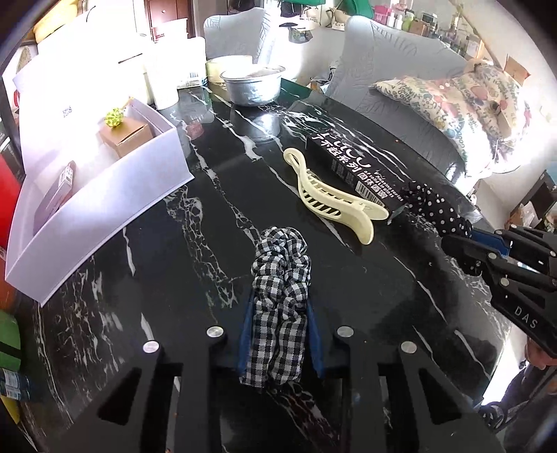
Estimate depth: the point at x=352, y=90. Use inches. 16.1
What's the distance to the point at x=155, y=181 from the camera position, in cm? 15.9
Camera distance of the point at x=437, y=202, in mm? 135
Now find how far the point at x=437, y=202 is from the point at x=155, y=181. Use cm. 23.5
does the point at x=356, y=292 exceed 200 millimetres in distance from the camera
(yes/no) no
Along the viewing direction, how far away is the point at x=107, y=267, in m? 0.136
